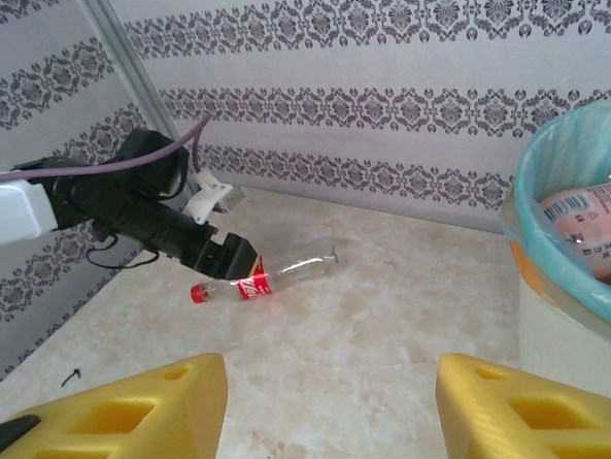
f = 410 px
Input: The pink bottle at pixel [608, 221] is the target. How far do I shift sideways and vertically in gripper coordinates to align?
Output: right 197 mm, then down 52 mm
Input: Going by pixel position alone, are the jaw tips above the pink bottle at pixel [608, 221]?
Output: no
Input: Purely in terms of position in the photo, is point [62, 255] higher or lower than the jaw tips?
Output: higher
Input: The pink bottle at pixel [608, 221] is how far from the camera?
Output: approx. 284 mm
